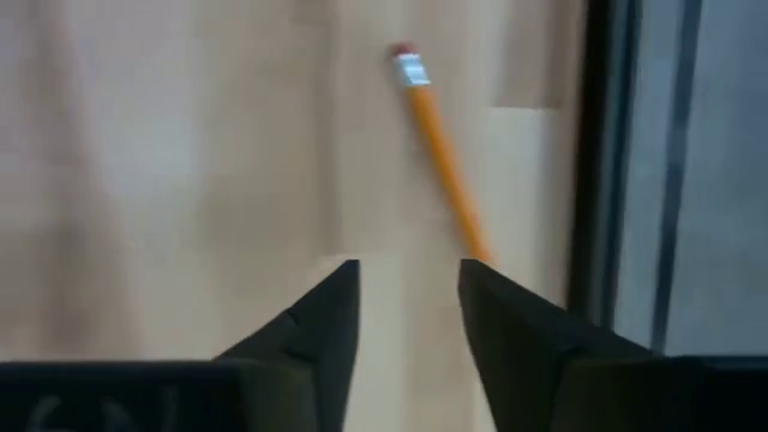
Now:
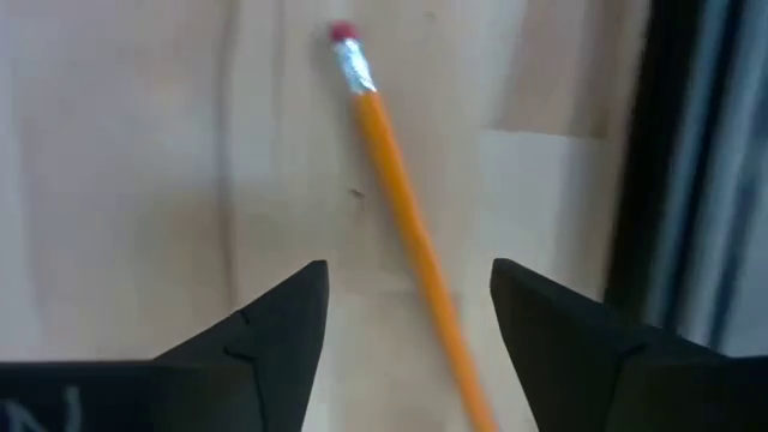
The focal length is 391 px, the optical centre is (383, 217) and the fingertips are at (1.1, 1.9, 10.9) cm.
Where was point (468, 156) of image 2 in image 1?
[479, 126]
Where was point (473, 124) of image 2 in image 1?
[481, 103]
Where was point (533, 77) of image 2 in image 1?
[515, 68]
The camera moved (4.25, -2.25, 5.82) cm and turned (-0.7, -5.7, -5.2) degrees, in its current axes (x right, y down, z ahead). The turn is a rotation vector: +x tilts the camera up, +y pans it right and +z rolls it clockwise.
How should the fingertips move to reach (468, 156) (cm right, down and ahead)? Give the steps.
Match in image 1: (479, 126)
Lens distortion: small
Without the rotation = (479, 126) rotated by (0.7, 5.7, 5.2) degrees = (530, 129)
Disparity in x = 530 − 468 = 62 px
Pixels from centre = 530 − 383 = 147 px
Depth = (focal length × move right − pixels from centre × move ahead) / disparity = (391 × 4.25 − 147 × 5.82) / 62 = (1661.75 − 855.54) / 62 = 806.21 / 62 = 13.0 cm
Right of the camera = (x − centre x) × depth / focal length = (468 − 383) × 13.0 / 391 = 2.8 cm
Down from the camera = (y − centre y) × depth / focal length = (156 − 217) × 13.0 / 391 = -2.0 cm
Offset = (right, down, depth) − fingertips = (2.8, -2.0, 13.0) − (1.1, 1.9, 10.9) = (1.7, -3.9, 2.1) cm
Is that point where the fingertips would close? no
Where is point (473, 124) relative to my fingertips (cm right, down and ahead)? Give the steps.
Match in image 1: (481, 103)
Lens distortion: small
Without the rotation = (481, 103) rotated by (0.7, 5.7, 5.2) degrees = (535, 106)
Disparity in x = 535 − 473 = 62 px
Pixels from centre = 535 − 383 = 152 px
Depth = (focal length × move right − pixels from centre × move ahead) / disparity = (391 × 4.25 − 152 × 5.82) / 62 = (1661.75 − 884.64) / 62 = 777.11 / 62 = 12.5 cm
Right of the camera = (x − centre x) × depth / focal length = (473 − 383) × 12.5 / 391 = 2.9 cm
Down from the camera = (y − centre y) × depth / focal length = (124 − 217) × 12.5 / 391 = -3.0 cm
Offset = (right, down, depth) − fingertips = (2.9, -3.0, 12.5) − (1.1, 1.9, 10.9) = (1.8, -4.9, 1.6) cm
Is that point where the fingertips would close? no
